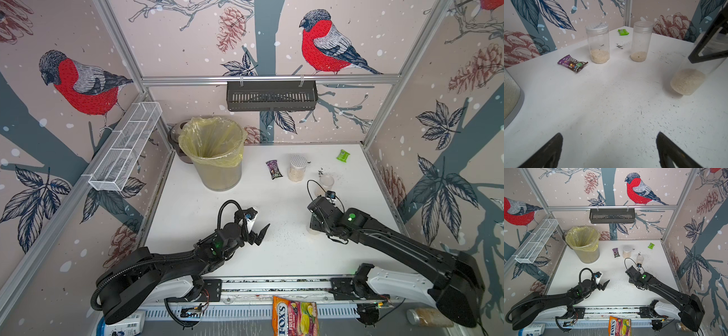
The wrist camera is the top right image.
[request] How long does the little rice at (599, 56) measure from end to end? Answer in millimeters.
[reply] 76 mm
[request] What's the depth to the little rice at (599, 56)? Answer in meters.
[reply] 0.369 m
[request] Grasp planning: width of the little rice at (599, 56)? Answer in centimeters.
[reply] 5.0 cm
